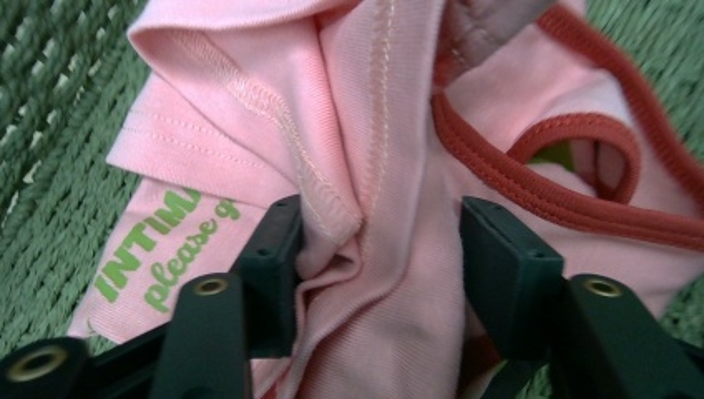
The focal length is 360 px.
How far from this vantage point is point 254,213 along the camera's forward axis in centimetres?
11.8

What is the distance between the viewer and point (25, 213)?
0.491 feet

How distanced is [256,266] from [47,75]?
130 mm

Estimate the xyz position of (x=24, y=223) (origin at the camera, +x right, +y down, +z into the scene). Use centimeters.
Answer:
(-13.8, 1.0, 15.1)

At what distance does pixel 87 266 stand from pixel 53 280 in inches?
0.57

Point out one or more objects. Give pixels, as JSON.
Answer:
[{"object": "pink garment", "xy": [391, 167]}]

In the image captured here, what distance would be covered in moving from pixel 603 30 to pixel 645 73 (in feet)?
0.07

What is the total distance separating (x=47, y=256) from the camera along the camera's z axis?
14.8cm

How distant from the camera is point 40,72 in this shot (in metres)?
0.13

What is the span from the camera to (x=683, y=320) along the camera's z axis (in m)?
0.10

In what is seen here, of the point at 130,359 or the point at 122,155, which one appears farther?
the point at 122,155

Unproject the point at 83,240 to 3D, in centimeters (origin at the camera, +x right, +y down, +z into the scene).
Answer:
(-11.0, 1.7, 14.8)

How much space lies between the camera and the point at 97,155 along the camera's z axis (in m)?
0.15

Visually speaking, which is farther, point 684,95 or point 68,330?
point 68,330

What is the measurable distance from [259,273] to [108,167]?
0.386ft

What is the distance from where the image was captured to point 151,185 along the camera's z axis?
12.6cm

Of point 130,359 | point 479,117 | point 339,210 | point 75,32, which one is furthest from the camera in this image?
point 75,32

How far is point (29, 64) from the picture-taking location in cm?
12.9
